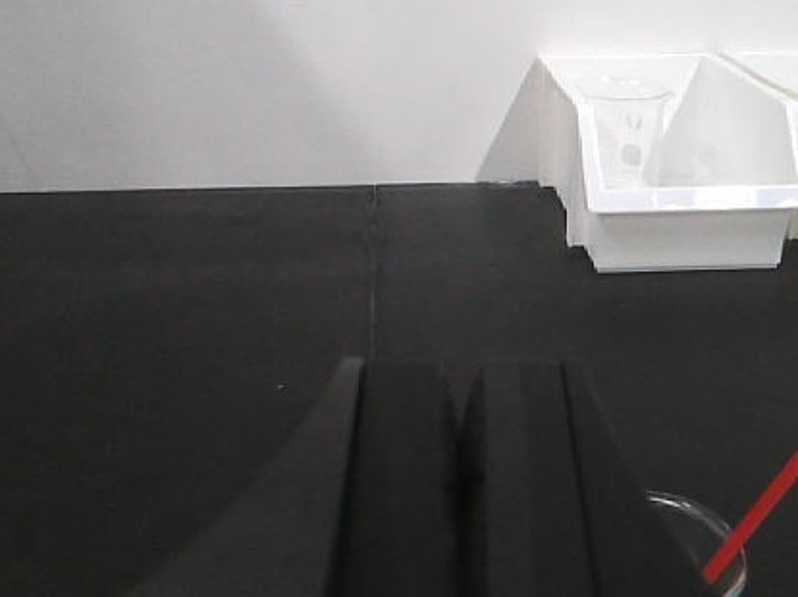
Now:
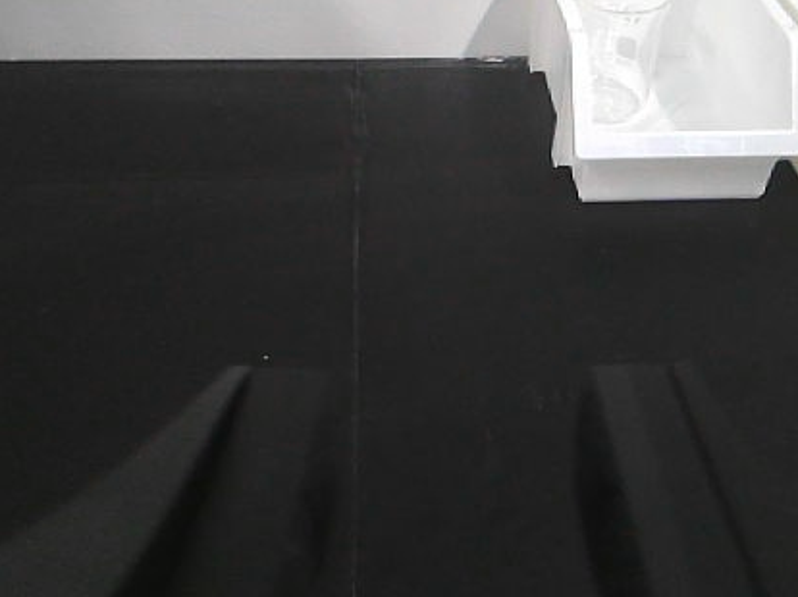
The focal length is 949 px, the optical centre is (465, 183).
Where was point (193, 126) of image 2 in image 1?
[214, 230]
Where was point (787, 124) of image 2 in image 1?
[793, 179]
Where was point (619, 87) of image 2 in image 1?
[627, 185]
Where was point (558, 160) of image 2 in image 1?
[572, 240]
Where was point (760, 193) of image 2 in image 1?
[776, 262]
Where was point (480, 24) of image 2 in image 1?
[490, 149]
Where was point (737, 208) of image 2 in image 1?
[754, 275]
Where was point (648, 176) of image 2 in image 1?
[662, 240]
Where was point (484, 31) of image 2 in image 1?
[494, 156]
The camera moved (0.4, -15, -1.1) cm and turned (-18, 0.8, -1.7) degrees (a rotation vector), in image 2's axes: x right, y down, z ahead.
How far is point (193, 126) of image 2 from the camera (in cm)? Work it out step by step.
Match in image 1: (214, 230)
Lens distortion: small
Without the rotation = (214, 230) rotated by (18, -0.8, 1.7) degrees = (194, -83)
Shift in y = -83 − 126 = -209 px
Pixels from centre = -83 − 183 = -266 px
Depth = (focal length × move down − pixels from centre × move ahead) / shift = (949 × (-15) − (-266) × (-1.1)) / (-209) = (-14235 − 292.6) / (-209) = -14527.6 / (-209) = 69.5 cm
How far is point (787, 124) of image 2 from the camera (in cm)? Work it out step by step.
Match in image 1: (793, 179)
Lens distortion: small
Without the rotation = (793, 179) rotated by (18, -0.8, 1.7) degrees = (799, -119)
Shift in y = -119 − 124 = -243 px
Pixels from centre = -119 − 183 = -302 px
Depth = (focal length × move down − pixels from centre × move ahead) / shift = (949 × (-15) − (-302) × (-1.1)) / (-243) = (-14235 − 332.2) / (-243) = -14567.2 / (-243) = 59.9 cm
